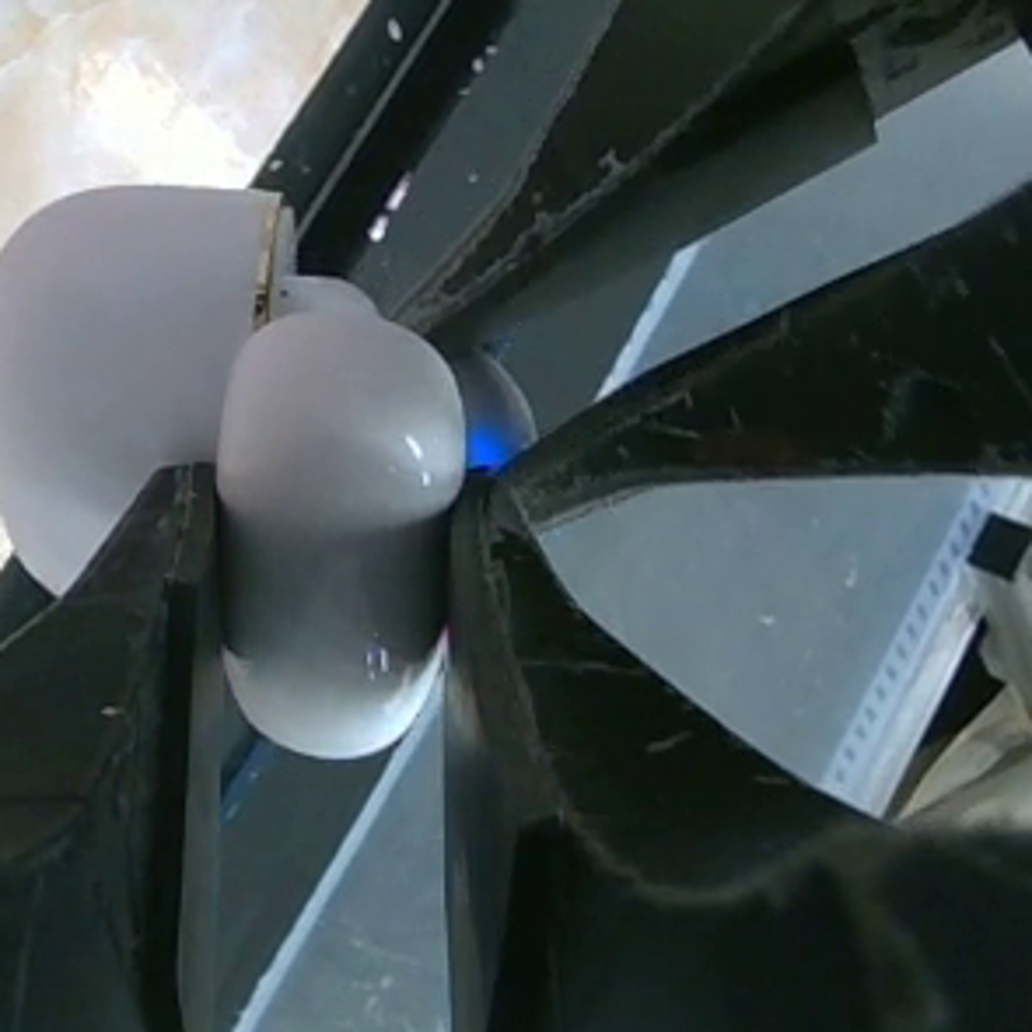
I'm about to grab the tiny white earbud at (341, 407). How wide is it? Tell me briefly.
Roughly 1.9 centimetres.
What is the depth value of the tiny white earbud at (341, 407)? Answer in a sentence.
I'd say 12.8 centimetres.
